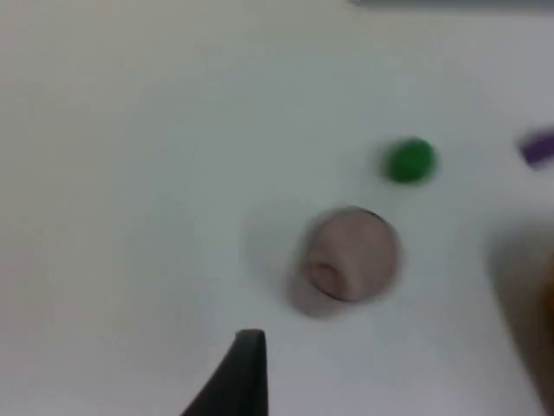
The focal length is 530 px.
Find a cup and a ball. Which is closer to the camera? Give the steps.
Cup: at (344, 264), depth: about 35.8 cm
Ball: at (409, 159), depth: about 47.3 cm
Depths: 35.8 < 47.3
Closer to the camera: cup
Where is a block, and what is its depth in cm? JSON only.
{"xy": [537, 145], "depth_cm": 53.6}
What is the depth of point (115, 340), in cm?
40.6
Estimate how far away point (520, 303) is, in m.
0.469
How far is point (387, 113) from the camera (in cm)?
53.5
